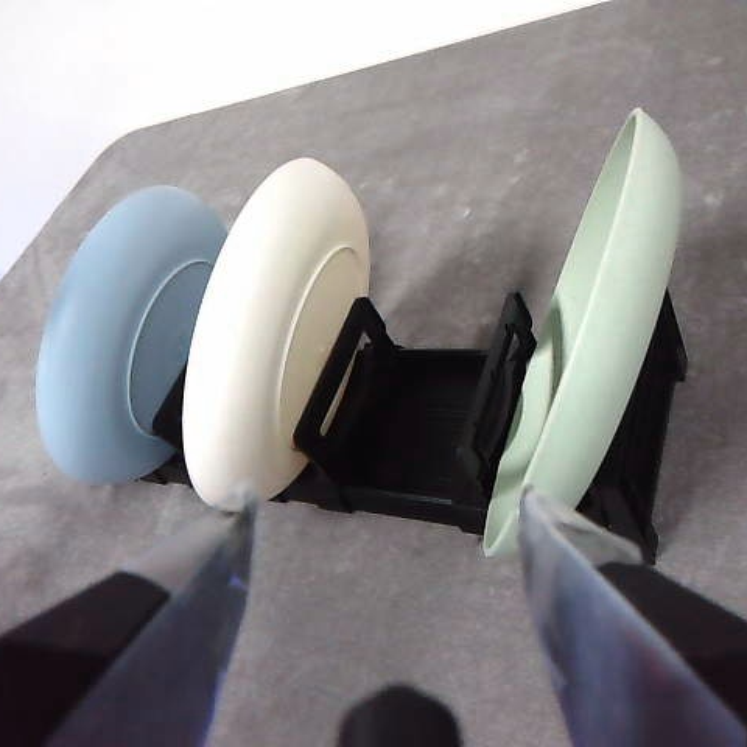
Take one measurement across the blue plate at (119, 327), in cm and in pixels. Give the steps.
Physical size ≈ 18.1 cm
Edges: (87, 481), (157, 188)
Size in the image = sqrt((157 - 87)^2 + (481 - 188)^2) = 301 px
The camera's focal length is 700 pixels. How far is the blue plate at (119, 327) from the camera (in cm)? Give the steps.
Depth = focal length * physical size / size in the image = 700 * 18.1 / 301 = 42.1 cm
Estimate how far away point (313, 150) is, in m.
0.723
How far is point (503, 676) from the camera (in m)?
0.332
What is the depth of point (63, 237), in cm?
88.7
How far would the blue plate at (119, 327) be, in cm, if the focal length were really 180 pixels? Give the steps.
Depth = focal length * physical size / size in the image = 180 * 18.1 / 301 = 10.8 cm
